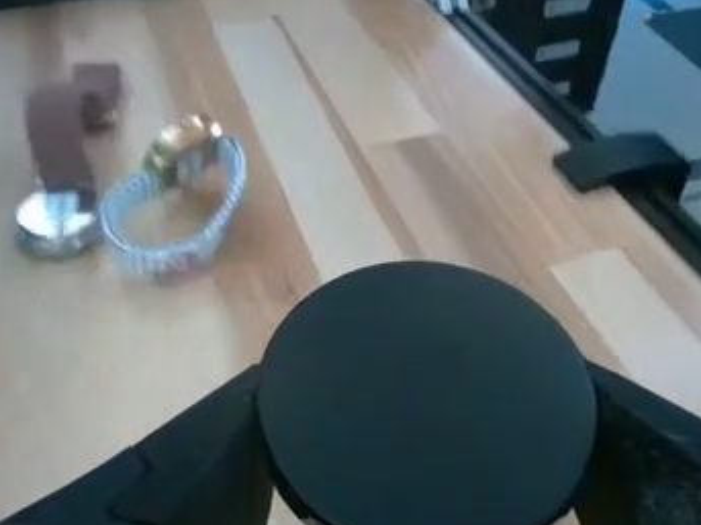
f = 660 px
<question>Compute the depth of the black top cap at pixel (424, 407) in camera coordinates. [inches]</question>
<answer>3.4 inches</answer>
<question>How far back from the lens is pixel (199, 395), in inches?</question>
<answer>8.9 inches</answer>
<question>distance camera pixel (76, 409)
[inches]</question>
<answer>8.8 inches</answer>
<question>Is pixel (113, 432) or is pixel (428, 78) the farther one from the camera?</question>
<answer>pixel (428, 78)</answer>
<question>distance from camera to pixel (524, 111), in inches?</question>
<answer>13.6 inches</answer>
